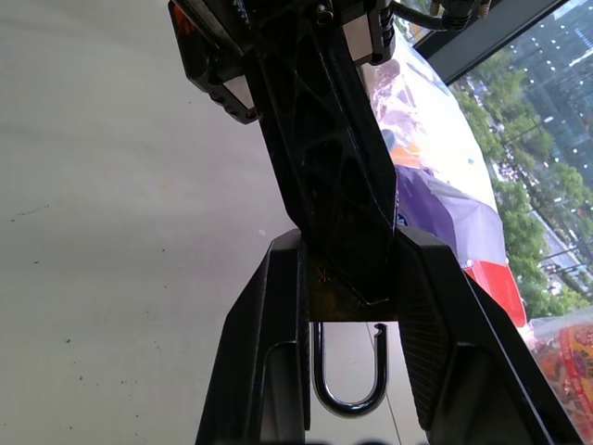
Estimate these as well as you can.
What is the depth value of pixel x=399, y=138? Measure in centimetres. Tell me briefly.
Roughly 34.7 cm.
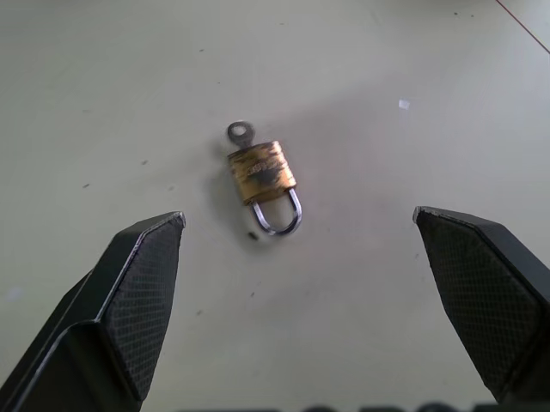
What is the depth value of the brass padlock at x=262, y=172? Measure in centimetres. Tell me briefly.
Roughly 13.8 cm.
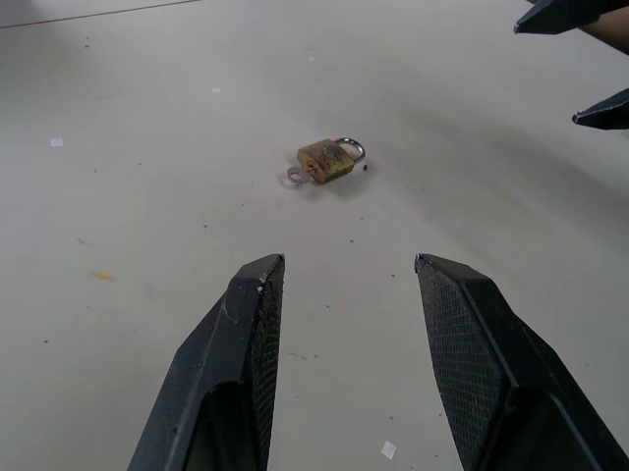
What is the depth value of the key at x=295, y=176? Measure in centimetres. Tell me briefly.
Roughly 21.2 cm.
